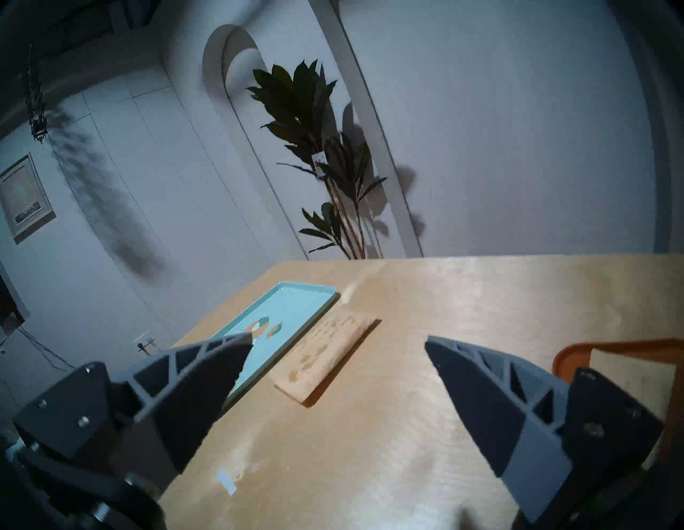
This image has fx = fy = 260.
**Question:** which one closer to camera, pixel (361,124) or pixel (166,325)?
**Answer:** Pixel (361,124) is closest.

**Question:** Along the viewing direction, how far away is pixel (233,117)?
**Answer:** Looks like 2.14 m.

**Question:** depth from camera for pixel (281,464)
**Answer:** Estimated at 0.27 m.

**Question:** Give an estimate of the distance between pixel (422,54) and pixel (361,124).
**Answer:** 0.47 m

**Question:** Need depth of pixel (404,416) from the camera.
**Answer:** I'd estimate 0.27 m.

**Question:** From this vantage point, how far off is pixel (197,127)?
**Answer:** Depth: 2.27 m.

